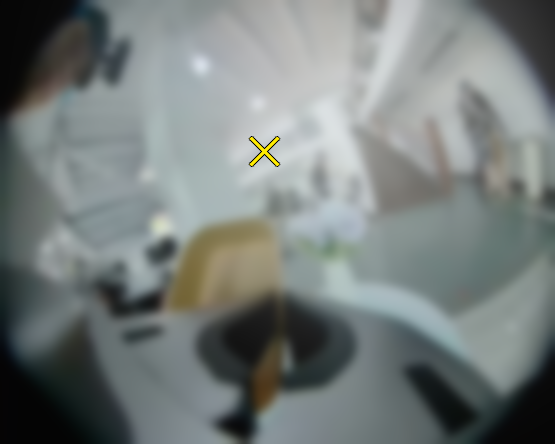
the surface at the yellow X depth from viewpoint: 16 feet.
